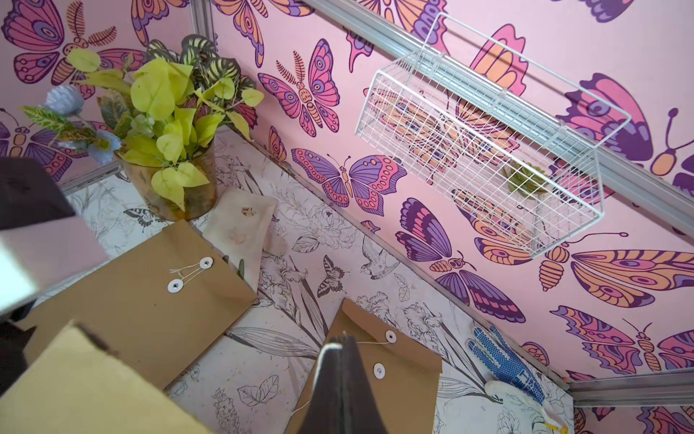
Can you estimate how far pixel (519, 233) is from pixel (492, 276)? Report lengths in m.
around 0.127 m
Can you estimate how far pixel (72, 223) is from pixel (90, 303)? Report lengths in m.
around 0.456 m
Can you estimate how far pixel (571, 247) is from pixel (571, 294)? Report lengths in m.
around 0.109 m
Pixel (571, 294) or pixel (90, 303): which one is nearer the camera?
pixel (90, 303)
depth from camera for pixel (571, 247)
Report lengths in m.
around 0.432 m
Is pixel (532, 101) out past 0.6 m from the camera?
no
